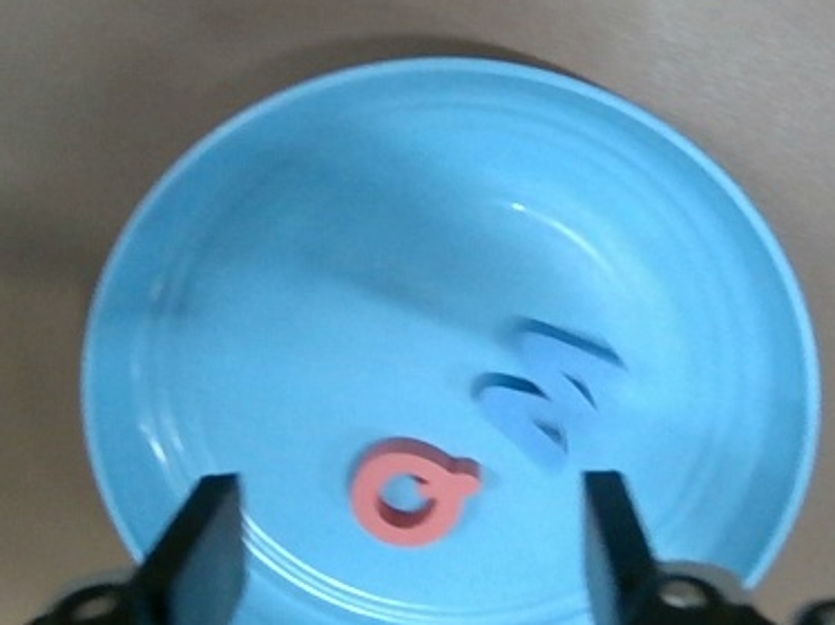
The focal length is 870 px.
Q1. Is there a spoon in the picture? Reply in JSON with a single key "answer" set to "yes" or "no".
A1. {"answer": "no"}

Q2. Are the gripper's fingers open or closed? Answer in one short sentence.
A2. The gripper's fingers are open.

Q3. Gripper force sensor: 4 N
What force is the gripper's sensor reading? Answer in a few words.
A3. 4 N

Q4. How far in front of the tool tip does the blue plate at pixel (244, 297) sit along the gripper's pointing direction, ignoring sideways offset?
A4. 8.1 centimeters

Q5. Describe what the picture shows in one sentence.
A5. A round blue plate on a brownish surface holds a red letter-shaped piece and a blue letter-shaped piece, with two dark gripper fingers at the bottom of the view.

